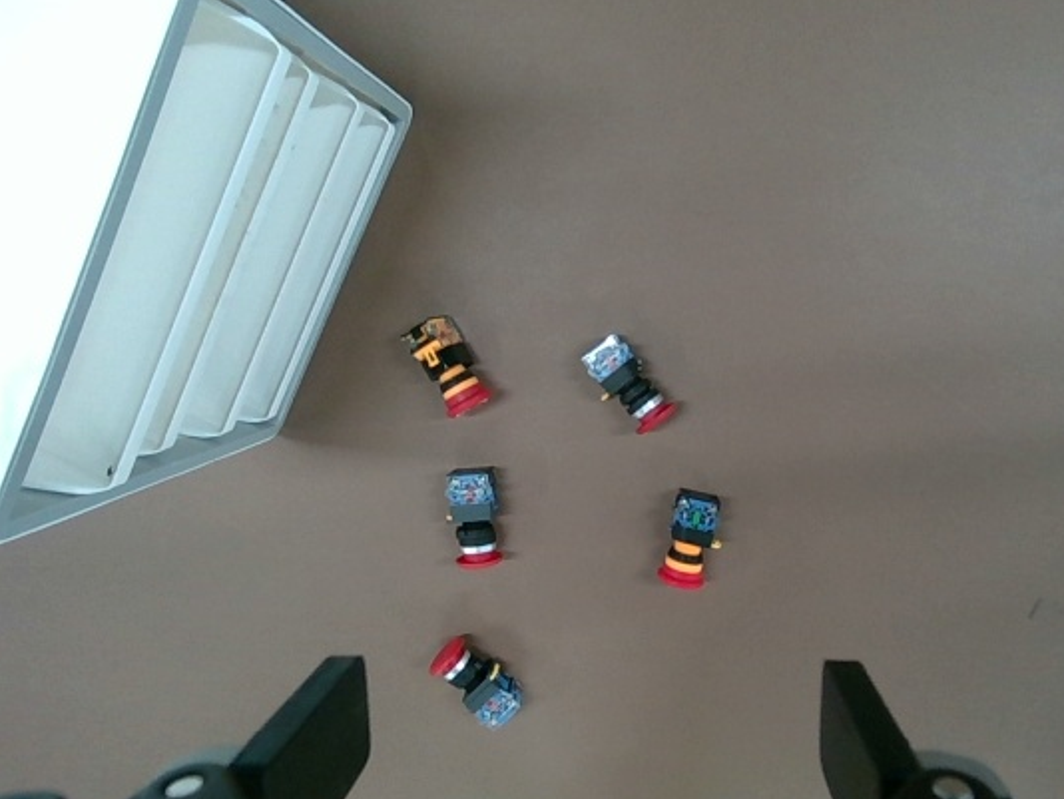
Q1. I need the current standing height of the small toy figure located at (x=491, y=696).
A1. ~2.4 cm.

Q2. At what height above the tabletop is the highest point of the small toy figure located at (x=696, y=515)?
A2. ~2.9 cm.

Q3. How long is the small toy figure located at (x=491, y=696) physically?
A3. ~8.1 cm.

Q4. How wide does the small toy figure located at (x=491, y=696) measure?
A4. ~4.0 cm.

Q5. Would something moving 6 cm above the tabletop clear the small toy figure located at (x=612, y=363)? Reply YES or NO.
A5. YES.

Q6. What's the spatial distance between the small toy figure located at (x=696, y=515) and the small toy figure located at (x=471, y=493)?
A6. ~18.0 cm.

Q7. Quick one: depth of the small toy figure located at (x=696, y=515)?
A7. ~61.2 cm.

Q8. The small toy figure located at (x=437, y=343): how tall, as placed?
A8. ~3.2 cm.

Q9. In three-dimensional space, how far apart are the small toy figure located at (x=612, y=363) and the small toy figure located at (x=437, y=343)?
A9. ~13.5 cm.

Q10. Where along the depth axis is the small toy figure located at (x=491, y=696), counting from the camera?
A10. ~64.4 cm.

